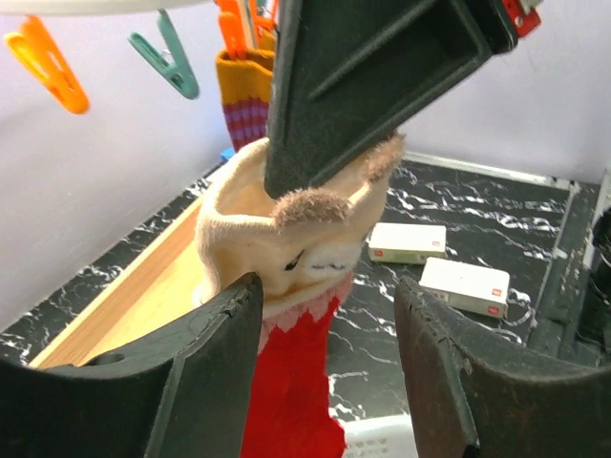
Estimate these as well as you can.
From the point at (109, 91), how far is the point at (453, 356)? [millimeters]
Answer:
My estimate is 790 millimeters.
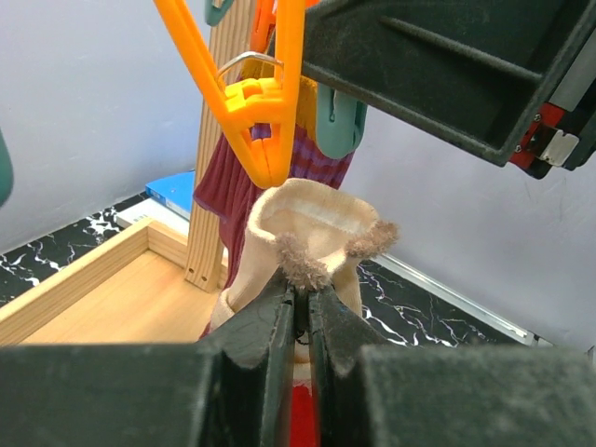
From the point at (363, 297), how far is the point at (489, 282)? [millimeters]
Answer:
My estimate is 217 millimeters.
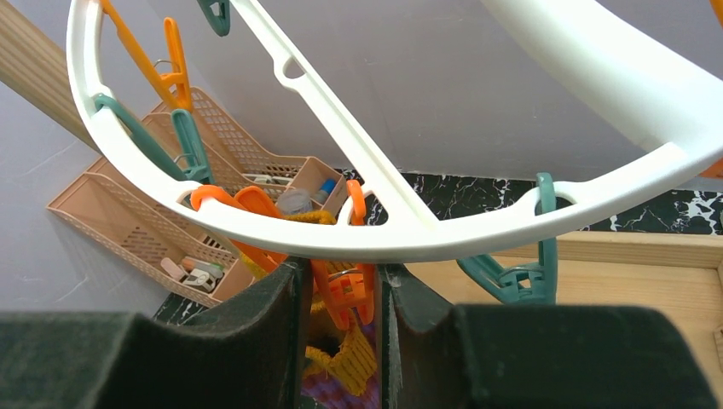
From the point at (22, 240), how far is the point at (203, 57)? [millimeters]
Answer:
My estimate is 460 millimeters.
